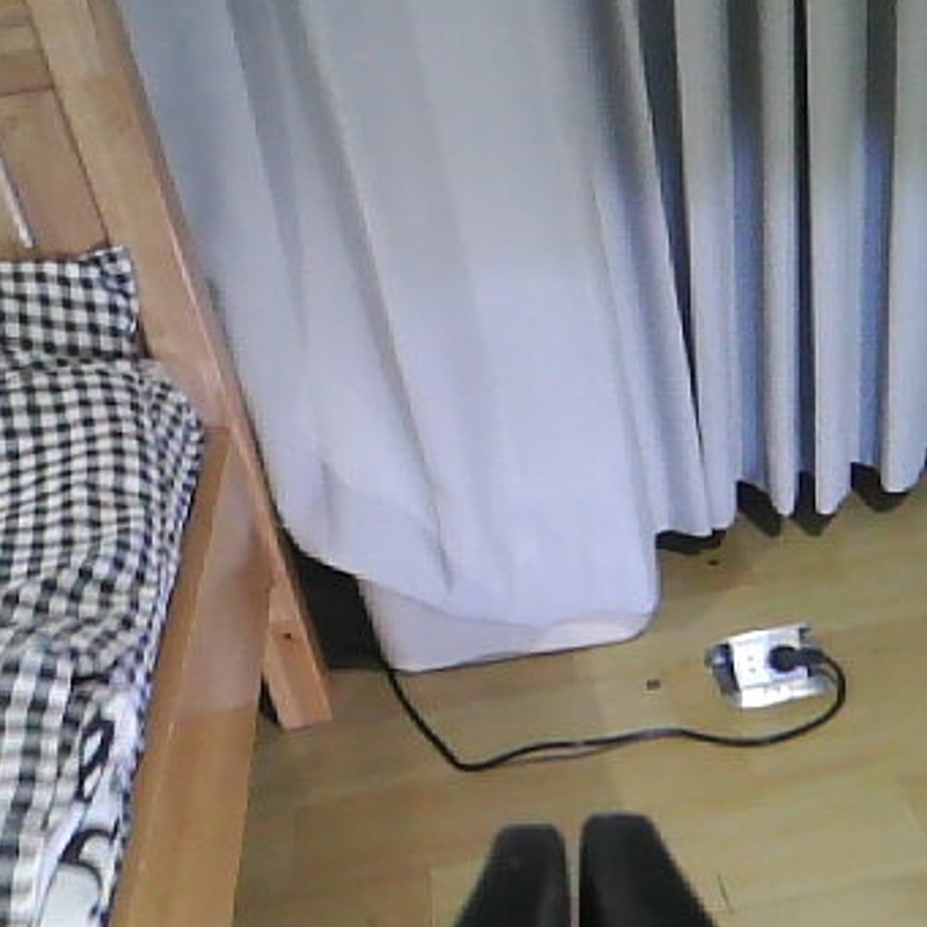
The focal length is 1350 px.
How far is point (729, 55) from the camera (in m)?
1.489
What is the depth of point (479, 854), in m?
1.403
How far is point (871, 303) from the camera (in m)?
1.662
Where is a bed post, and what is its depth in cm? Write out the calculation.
Pixel: (205, 371)
Edge pixels: (156, 358), (221, 337)
Size in the image = √((221 − 156)² + (358 − 337)²) = 68 px
Physical size ≈ 6.6 cm
Distance = focal length × physical size / size in the image = 1350 × 6.6 / 68 = 131.0 cm
